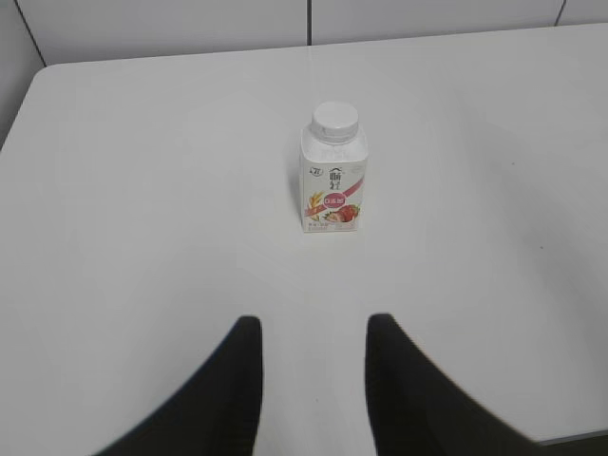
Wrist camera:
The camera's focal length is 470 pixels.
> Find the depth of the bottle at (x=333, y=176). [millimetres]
387 millimetres.
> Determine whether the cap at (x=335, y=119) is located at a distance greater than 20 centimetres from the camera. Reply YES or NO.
YES.
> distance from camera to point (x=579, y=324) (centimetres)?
37.8 centimetres.
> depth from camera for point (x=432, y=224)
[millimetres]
454 millimetres.
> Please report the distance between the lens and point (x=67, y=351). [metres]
0.383 metres.
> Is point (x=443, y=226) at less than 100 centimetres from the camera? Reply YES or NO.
YES.
